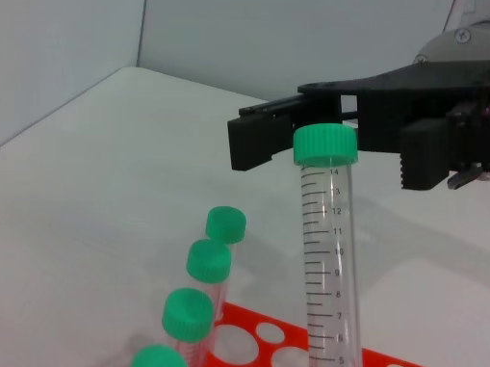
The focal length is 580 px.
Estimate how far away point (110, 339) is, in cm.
37.8
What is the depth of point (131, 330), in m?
0.39
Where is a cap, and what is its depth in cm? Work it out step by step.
Pixel: (190, 309)
Edge pixels: (183, 341), (193, 289)
Apparent size = √((193 - 183)² + (341 - 289)²) = 53 px
Physical size ≈ 2.2 cm
Depth = focal length × physical size / apparent size = 580 × 2.2 / 53 = 24.1 cm
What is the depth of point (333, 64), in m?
0.78
